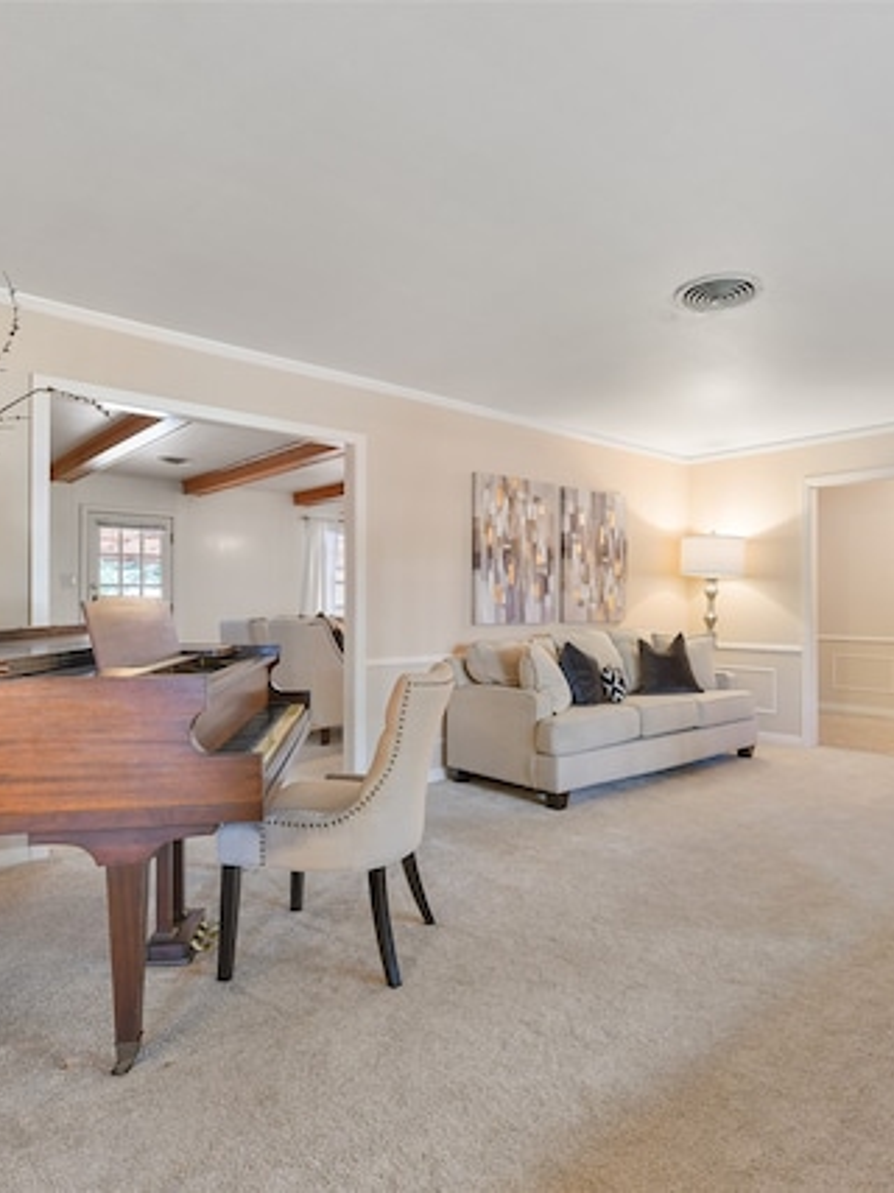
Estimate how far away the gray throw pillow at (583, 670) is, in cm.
465.0
